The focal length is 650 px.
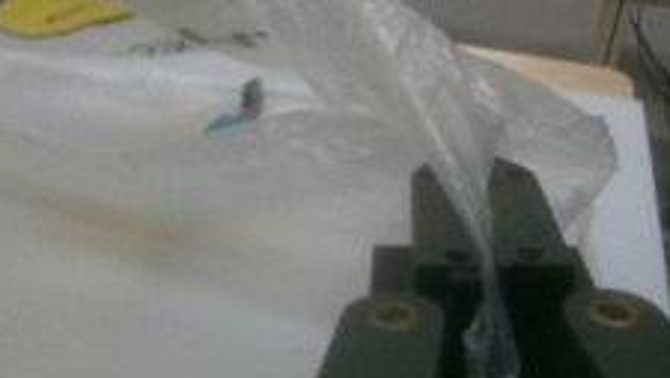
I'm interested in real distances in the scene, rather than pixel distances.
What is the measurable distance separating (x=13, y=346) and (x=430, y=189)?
23.4 cm

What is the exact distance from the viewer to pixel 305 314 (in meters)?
0.29

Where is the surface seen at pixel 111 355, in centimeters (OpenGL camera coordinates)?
(-8.8, -6.6, -27.2)

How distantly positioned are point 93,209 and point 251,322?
119mm

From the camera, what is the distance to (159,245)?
33.0 cm

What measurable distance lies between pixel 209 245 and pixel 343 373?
0.898ft

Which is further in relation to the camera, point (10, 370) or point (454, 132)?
point (10, 370)

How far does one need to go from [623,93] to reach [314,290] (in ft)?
1.13

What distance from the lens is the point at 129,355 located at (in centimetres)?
27.1

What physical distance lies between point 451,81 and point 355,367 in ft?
0.25

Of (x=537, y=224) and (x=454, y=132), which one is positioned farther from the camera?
(x=454, y=132)

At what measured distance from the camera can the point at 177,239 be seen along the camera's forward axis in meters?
0.33

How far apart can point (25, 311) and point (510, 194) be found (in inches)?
10.13

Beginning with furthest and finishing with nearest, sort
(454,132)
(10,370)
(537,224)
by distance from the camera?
(10,370) → (454,132) → (537,224)

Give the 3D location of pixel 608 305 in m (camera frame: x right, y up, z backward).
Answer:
(0.030, -0.013, -0.069)

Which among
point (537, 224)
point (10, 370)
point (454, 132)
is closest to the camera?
point (537, 224)

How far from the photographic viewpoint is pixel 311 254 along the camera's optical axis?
0.32 metres

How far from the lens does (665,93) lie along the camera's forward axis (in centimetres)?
168.8

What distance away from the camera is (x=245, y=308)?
29.4 cm

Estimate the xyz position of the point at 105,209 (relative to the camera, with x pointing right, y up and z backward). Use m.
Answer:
(-0.117, -0.010, -0.352)

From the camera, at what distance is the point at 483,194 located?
98 mm

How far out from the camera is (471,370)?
0.08 m
